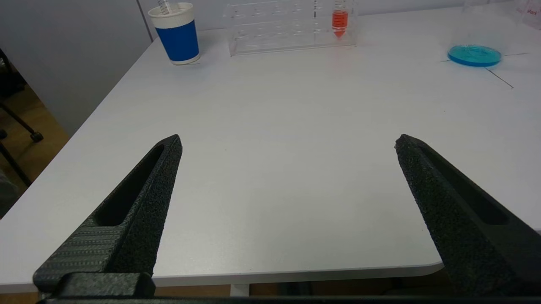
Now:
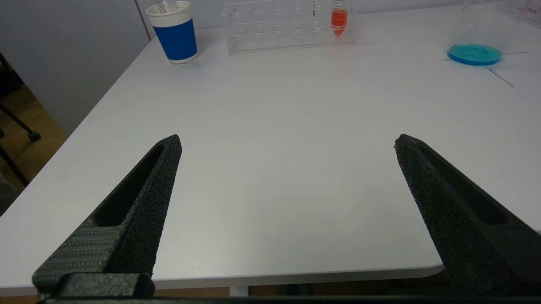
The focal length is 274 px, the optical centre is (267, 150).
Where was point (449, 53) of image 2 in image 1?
[450, 54]
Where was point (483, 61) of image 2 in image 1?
[483, 62]
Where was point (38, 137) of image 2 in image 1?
[40, 137]
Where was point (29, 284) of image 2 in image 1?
[29, 282]
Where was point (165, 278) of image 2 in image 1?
[166, 275]
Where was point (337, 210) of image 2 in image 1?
[338, 209]
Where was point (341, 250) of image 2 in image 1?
[341, 249]
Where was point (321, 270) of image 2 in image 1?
[321, 268]
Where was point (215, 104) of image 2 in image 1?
[216, 105]
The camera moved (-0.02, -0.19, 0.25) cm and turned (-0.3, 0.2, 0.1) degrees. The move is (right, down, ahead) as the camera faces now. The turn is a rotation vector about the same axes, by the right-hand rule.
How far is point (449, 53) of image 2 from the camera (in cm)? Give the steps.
Match in image 1: (450, 54)
Lens distortion: small
Without the rotation = (450, 54) rotated by (0.3, -0.2, -0.1) degrees = (449, 52)
Shift in y = 52 - 53 = -1 px, too small to triangulate
Depth by eye ~ 43.1 cm
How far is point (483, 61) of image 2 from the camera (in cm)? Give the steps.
Match in image 1: (483, 62)
Lens distortion: small
Without the rotation = (483, 62) rotated by (0.3, -0.2, -0.1) degrees = (482, 60)
Shift in x = 482 - 483 = -1 px, too small to triangulate
Depth by eye ~ 40.2 cm
